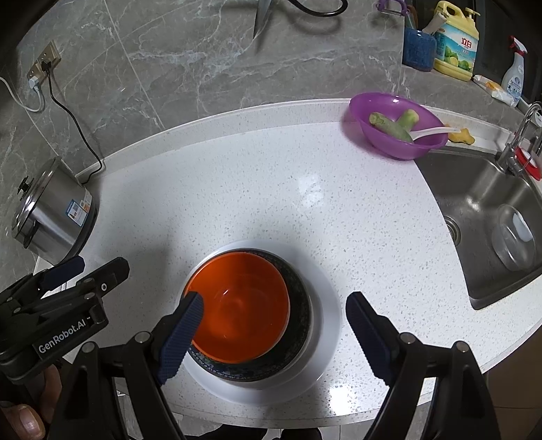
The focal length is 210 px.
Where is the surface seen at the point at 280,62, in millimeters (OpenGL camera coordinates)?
(20, 316, -337)

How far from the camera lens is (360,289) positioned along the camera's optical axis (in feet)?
0.75

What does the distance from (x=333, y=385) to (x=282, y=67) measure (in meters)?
0.52

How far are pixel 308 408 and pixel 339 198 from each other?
0.29 metres

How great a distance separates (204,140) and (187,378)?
1.570ft

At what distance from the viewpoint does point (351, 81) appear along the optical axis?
1.170 ft

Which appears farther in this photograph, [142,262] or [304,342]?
[142,262]

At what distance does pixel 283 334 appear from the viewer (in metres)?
0.16

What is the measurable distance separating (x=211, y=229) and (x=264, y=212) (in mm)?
86

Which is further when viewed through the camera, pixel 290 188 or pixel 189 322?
pixel 290 188

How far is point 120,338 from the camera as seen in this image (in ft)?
0.74

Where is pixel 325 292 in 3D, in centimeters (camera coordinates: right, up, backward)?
(6.0, -7.9, -21.7)

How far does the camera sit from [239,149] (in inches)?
16.60

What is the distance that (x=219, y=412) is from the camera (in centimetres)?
16.4

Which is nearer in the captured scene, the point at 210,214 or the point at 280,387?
the point at 280,387

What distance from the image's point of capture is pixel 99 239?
0.35 metres

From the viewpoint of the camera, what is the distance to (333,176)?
33.7cm

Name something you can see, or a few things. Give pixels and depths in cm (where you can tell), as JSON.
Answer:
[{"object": "dark patterned bowl", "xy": [299, 302], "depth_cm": 17.9}, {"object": "purple bowl", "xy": [395, 145], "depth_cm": 29.0}, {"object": "white plate", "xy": [329, 316], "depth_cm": 20.0}, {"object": "sink", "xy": [496, 219]}, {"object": "orange bowl", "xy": [244, 309], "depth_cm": 18.8}]
